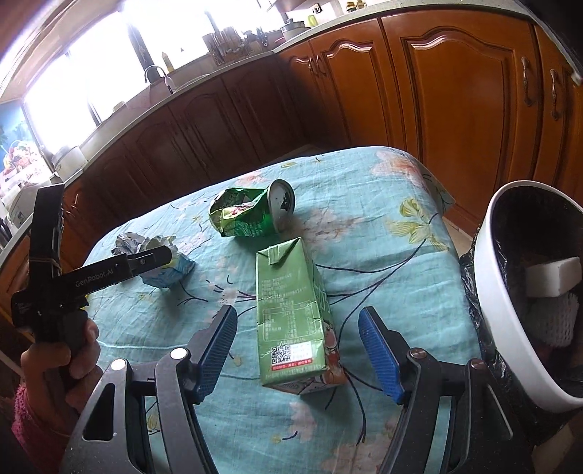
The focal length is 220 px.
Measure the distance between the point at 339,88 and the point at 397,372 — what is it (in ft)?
3.37

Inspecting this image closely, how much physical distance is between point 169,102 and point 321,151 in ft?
3.27

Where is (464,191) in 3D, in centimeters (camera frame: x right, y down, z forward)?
(51.9, -18.0, 53.1)

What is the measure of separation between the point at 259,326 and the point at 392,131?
829 millimetres

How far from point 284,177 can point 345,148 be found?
912mm

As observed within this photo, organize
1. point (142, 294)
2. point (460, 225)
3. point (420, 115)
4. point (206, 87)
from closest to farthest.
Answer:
1. point (142, 294)
2. point (420, 115)
3. point (460, 225)
4. point (206, 87)

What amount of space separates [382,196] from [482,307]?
14.3 centimetres

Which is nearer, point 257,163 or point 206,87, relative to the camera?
point 206,87

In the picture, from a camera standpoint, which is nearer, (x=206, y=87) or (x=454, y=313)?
(x=454, y=313)

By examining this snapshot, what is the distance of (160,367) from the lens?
2.51 inches

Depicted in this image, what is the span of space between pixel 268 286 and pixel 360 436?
10.5 centimetres

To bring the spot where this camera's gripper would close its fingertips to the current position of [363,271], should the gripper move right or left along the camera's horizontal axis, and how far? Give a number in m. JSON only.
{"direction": "right", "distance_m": 0.050}

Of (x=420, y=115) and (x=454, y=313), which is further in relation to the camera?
(x=420, y=115)

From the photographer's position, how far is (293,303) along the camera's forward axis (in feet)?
0.37

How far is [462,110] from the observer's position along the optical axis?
14.54 inches

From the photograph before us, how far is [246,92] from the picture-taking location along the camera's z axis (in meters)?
1.09

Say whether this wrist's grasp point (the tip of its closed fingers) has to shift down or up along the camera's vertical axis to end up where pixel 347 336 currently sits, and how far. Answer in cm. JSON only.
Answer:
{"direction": "down", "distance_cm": 1.9}

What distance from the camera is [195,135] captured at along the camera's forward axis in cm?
114.2

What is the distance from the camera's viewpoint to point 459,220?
61.2 centimetres

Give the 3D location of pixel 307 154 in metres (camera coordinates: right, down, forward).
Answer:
(0.079, -0.616, 1.354)

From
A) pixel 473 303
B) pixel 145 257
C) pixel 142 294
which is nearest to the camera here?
pixel 473 303

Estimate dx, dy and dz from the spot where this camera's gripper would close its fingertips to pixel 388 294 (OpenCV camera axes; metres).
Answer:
(0.063, -0.006, 0.014)

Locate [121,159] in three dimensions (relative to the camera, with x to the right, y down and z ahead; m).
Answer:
(-1.084, -0.564, 0.998)

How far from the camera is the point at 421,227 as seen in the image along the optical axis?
165 mm

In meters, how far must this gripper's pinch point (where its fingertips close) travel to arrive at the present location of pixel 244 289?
0.08

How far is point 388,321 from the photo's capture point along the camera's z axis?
129mm

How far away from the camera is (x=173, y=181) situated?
1.25m
